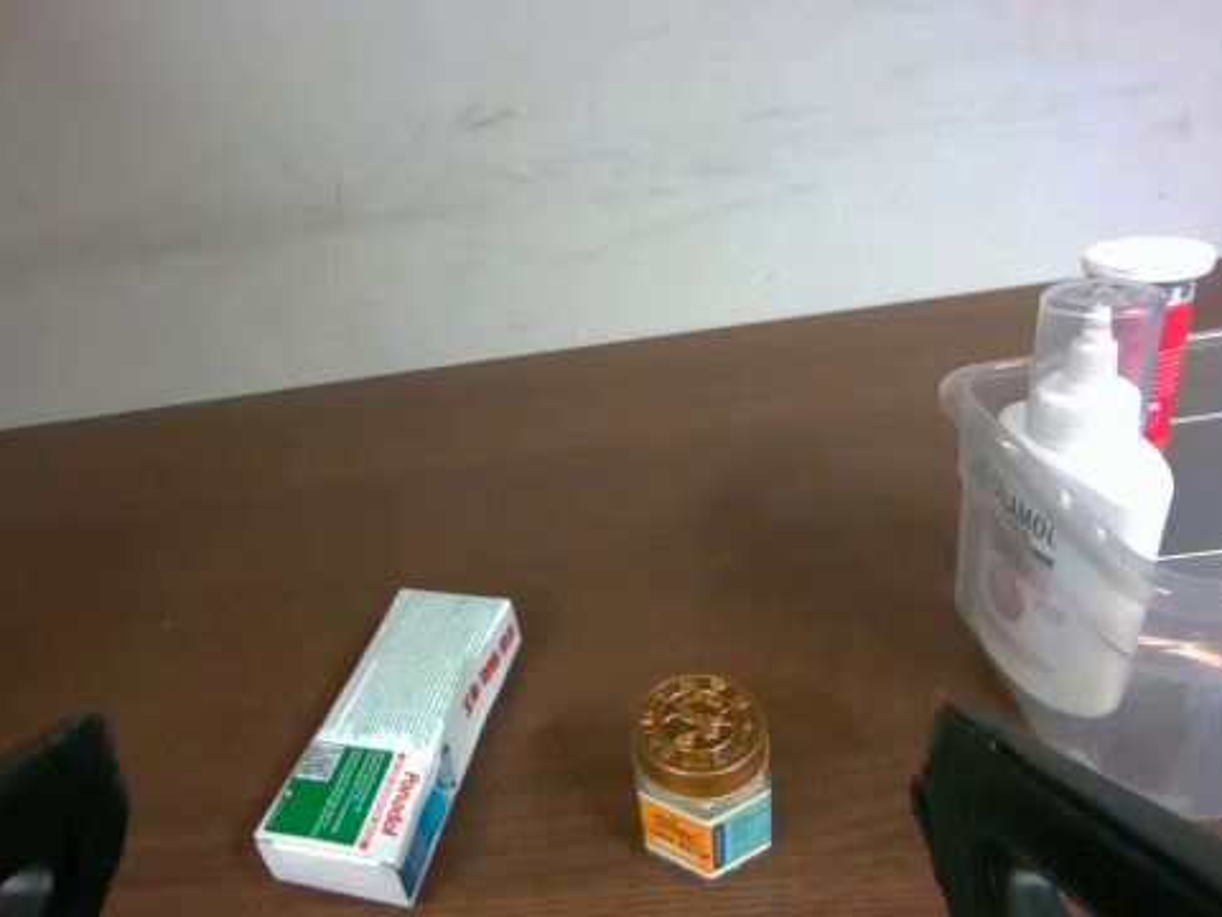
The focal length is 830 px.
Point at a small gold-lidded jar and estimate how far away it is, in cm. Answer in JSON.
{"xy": [698, 727], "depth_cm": 24.0}
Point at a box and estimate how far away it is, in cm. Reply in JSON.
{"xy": [350, 831], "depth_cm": 25.1}
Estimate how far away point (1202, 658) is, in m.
0.205
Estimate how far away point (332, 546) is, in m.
0.445
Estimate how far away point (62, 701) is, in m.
0.369
